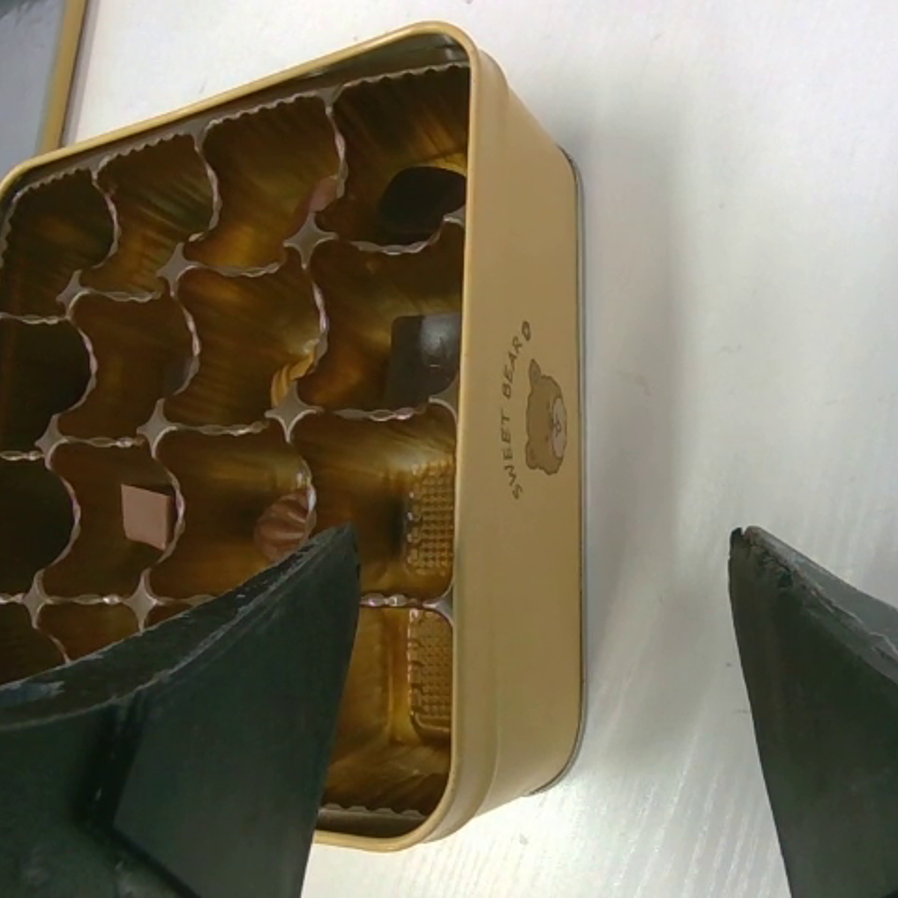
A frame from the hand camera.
(1) How far apart sideways are the gripper tips and the gold tin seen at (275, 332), and in what direction? No need to be exact.
Solution: Left 3 inches
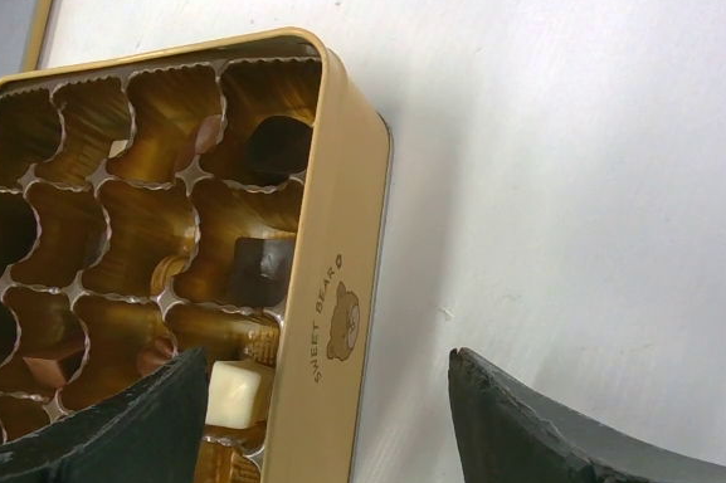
(2) How far apart sideways are the gripper tips and the gold tin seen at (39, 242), and in what direction? No need to be exact.
Solution: Left 5 inches
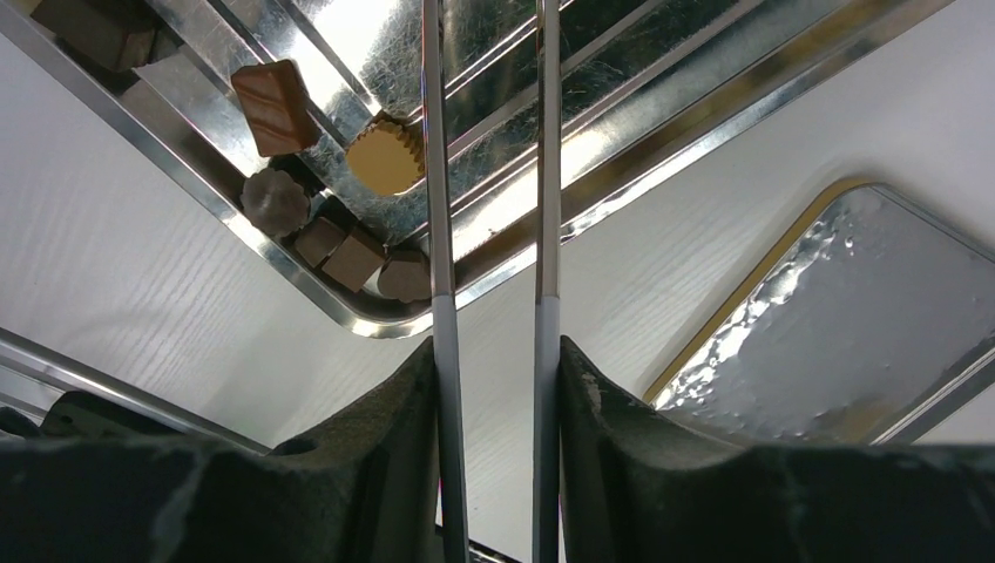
(3) How far apart sideways are the gripper tips and the dark chunk seen at (353, 263), and in what direction? No need to be exact.
Solution: Left 3 inches
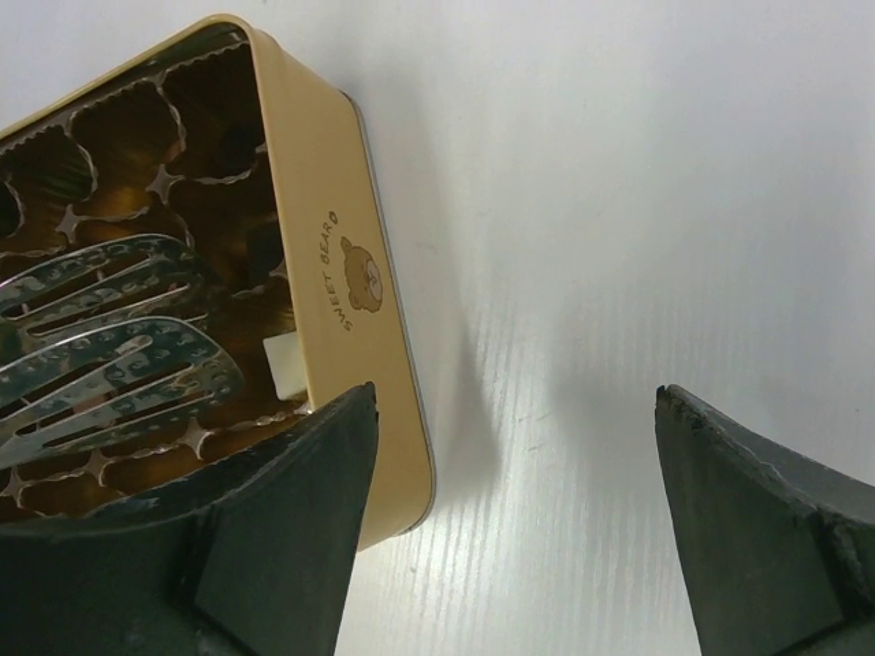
(4) How far apart sideways are the gripper tips and the gold tin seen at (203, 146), and in what direction? No need to be exact.
Solution: Left 5 inches
